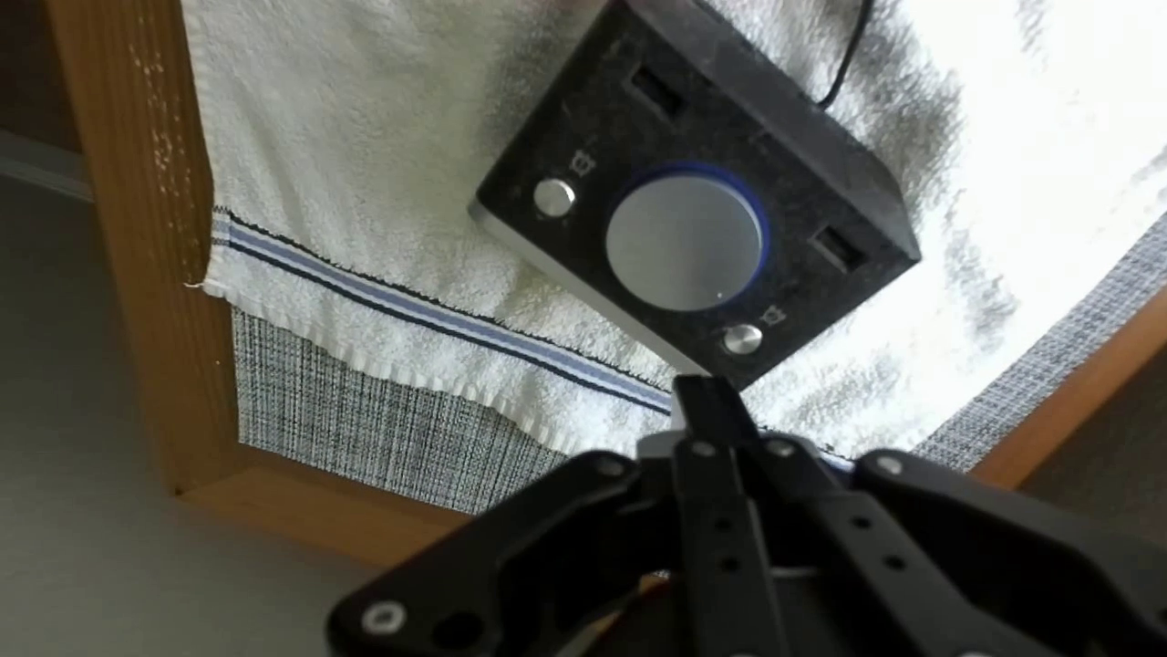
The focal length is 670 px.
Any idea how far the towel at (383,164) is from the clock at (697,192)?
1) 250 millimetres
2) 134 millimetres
2
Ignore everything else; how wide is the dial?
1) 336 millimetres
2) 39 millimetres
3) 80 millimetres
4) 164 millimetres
2
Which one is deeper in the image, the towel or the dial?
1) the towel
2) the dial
1
